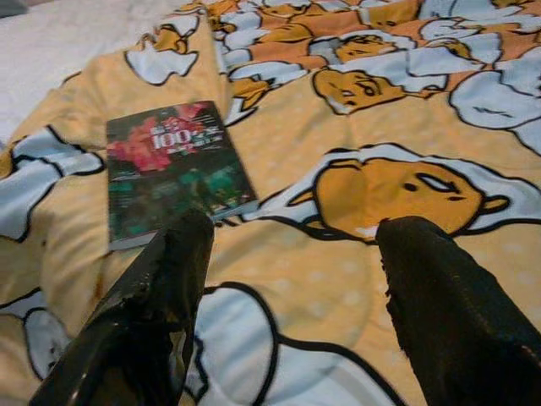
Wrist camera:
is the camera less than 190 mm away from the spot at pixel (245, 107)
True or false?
false
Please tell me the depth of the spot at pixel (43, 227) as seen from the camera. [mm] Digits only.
353
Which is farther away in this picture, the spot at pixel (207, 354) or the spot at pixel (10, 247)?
spot at pixel (10, 247)
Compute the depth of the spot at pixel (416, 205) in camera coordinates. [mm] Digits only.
291
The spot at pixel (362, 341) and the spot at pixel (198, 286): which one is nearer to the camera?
spot at pixel (198, 286)
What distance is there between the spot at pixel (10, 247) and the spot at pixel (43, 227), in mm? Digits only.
79
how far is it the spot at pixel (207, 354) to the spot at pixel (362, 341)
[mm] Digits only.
106
